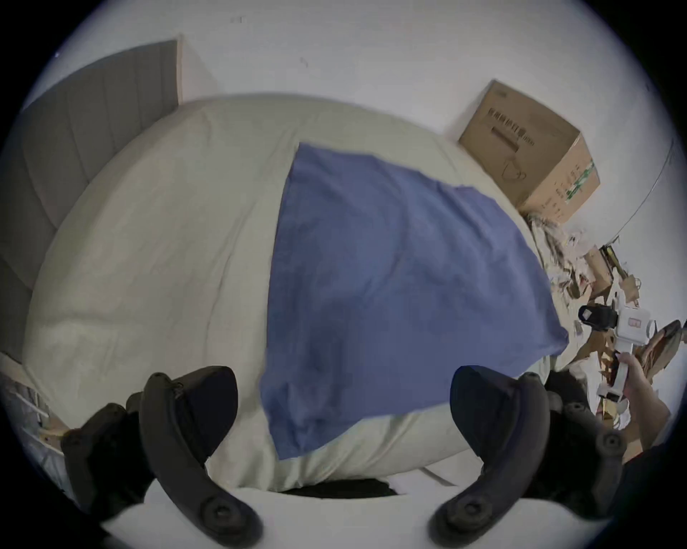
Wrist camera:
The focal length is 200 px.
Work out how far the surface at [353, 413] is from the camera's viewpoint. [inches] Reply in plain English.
The surface at [353, 413] sits about 6.4 inches away.

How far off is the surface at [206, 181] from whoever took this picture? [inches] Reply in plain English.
Depth: 10.3 inches.

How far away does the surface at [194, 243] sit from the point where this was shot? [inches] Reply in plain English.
Its depth is about 8.1 inches.

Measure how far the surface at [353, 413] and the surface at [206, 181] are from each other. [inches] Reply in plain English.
About 15.0 inches, straight-line.

